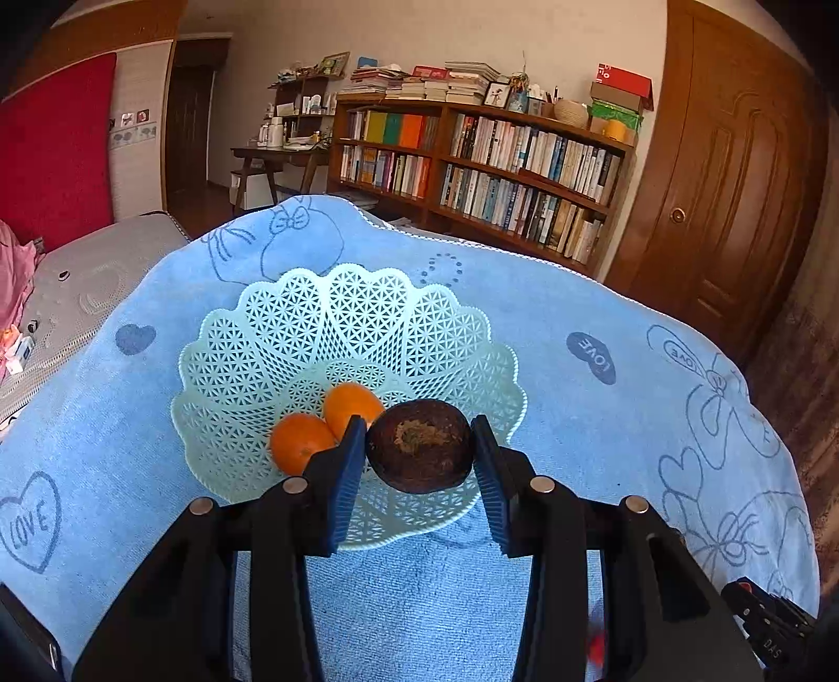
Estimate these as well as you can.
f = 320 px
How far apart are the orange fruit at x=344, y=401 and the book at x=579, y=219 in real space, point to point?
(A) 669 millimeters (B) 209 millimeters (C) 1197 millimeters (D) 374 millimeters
C
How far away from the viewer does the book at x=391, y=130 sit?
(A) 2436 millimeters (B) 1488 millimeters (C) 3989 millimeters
B
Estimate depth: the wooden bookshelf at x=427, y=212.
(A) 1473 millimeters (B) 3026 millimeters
A
